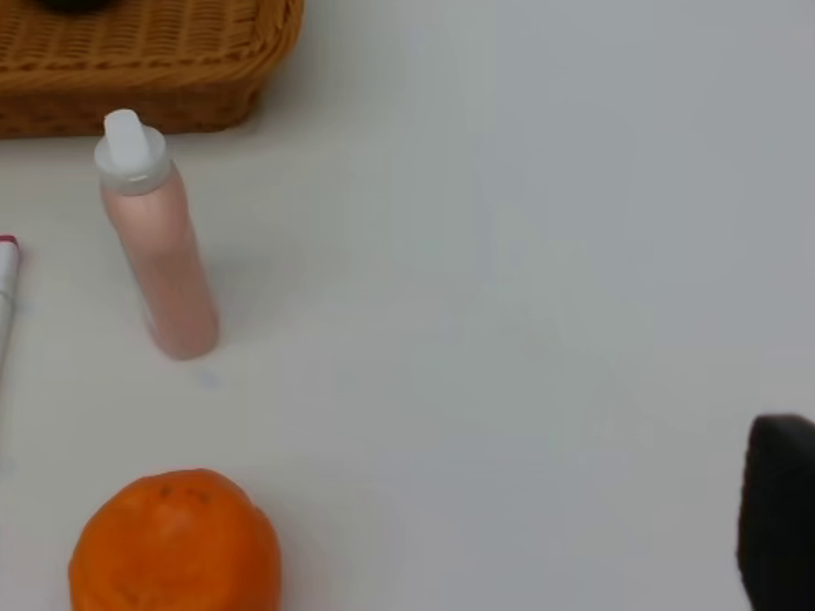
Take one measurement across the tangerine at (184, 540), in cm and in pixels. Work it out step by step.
Actual size: about 6.9 cm
Endpoints: (78, 540), (278, 540)
Size in the image = 278 - 78 = 200 px
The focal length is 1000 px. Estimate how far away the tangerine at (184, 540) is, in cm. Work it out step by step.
Depth = focal length * actual size / size in the image = 1000 * 6.9 / 200 = 34.5 cm
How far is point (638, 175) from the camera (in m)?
0.509
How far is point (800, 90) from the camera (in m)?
0.543
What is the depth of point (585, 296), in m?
0.460
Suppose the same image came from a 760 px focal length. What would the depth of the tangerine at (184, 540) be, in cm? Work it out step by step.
Depth = focal length * actual size / size in the image = 760 * 6.9 / 200 = 26.2 cm
